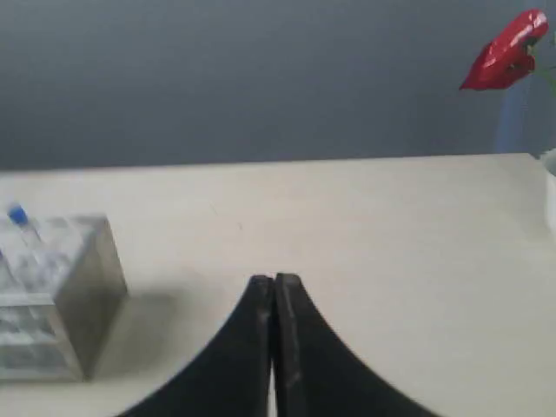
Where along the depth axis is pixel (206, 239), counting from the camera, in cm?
approximately 51.9 centimetres
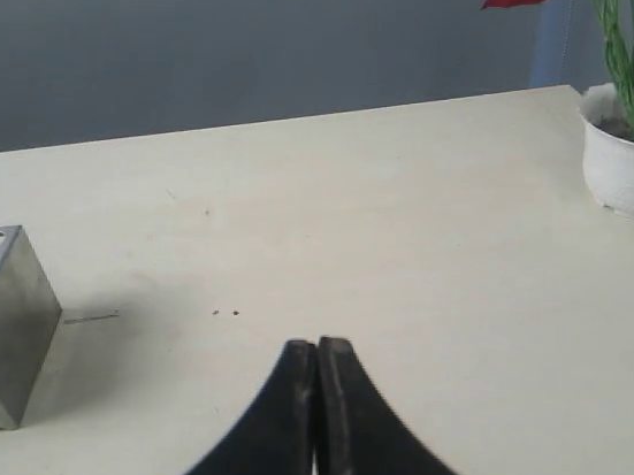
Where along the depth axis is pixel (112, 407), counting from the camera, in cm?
approximately 38.1 centimetres
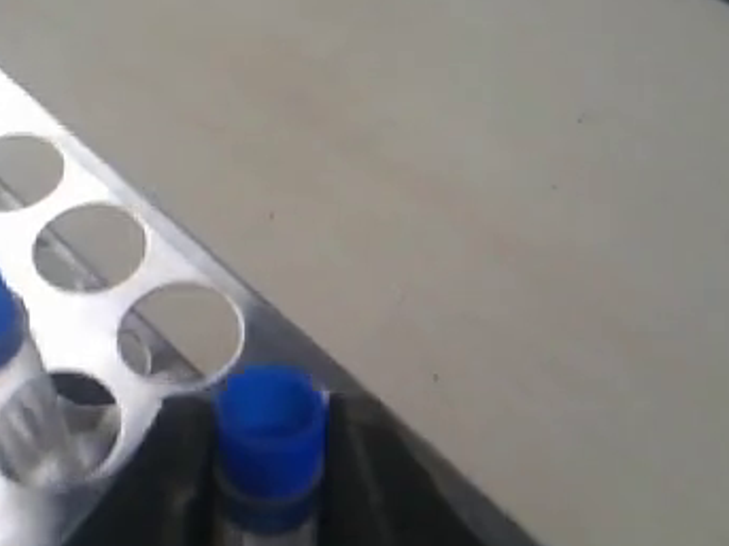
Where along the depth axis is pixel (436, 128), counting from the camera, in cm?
approximately 34.8 centimetres
